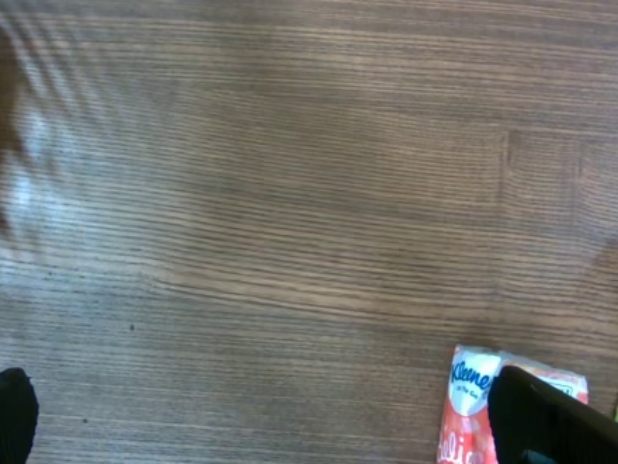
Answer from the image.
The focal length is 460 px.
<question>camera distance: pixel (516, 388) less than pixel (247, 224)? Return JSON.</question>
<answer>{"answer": true}</answer>
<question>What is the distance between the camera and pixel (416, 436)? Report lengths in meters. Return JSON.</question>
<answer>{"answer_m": 0.207}</answer>
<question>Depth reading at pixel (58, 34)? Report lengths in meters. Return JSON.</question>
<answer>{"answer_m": 0.215}</answer>
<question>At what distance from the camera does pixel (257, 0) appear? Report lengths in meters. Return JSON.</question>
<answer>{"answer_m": 0.229}</answer>
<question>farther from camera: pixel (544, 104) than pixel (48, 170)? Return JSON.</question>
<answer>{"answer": true}</answer>
